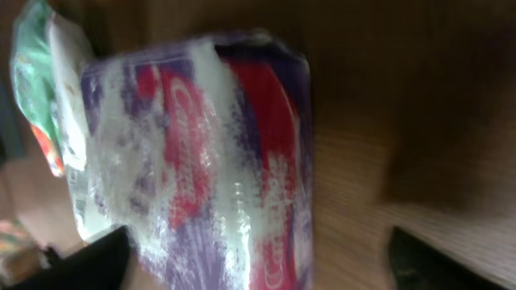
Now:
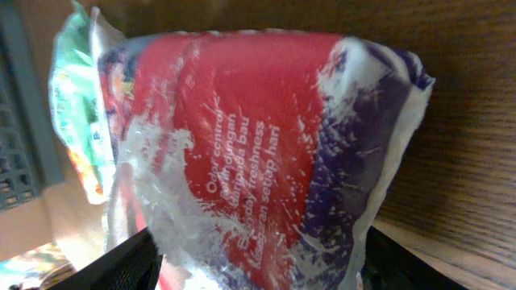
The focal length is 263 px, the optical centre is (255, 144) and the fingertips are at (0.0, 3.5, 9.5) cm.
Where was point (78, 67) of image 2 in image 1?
[38, 54]
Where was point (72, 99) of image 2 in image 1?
[34, 81]
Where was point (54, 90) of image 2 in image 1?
[15, 70]
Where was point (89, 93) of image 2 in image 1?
[48, 76]
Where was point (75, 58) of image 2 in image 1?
[35, 45]
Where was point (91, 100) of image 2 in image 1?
[51, 82]
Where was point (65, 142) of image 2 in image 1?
[27, 119]
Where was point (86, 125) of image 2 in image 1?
[46, 103]
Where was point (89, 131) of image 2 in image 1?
[49, 109]
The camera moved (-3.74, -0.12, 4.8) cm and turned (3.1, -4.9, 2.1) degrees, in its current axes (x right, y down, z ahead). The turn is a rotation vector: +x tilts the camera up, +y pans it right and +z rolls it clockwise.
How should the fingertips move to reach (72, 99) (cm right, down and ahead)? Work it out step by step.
Match in image 1: (34, 81)
Lens distortion: small
With the camera's turn undone = (34, 81) rotated by (-3.1, 4.9, -2.1) degrees = (70, 106)
Parallax in y = 106 − 99 = 7 px, too small to triangulate
Depth by eye ≈ 21.8 cm
Right of the camera ≈ -15.4 cm
Down from the camera ≈ -3.8 cm
From the fingertips = (right, down, depth) − fingertips = (-15.4, -3.8, 21.8) − (0.0, 3.5, 9.5) = (-15.4, -7.3, 12.3) cm
Between the fingers? no
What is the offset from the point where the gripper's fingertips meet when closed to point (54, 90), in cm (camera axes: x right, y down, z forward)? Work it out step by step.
Match in image 1: (15, 70)
Lens distortion: small
With the camera's turn undone = (15, 70) rotated by (-3.1, 4.9, -2.1) degrees = (54, 97)
Parallax in y = 97 − 90 = 7 px, too small to triangulate
Depth by eye ≈ 21.5 cm
Right of the camera ≈ -16.7 cm
Down from the camera ≈ -4.4 cm
From the fingertips = (right, down, depth) − fingertips = (-16.7, -4.4, 21.5) − (0.0, 3.5, 9.5) = (-16.7, -7.9, 12.0) cm
Between the fingers? no
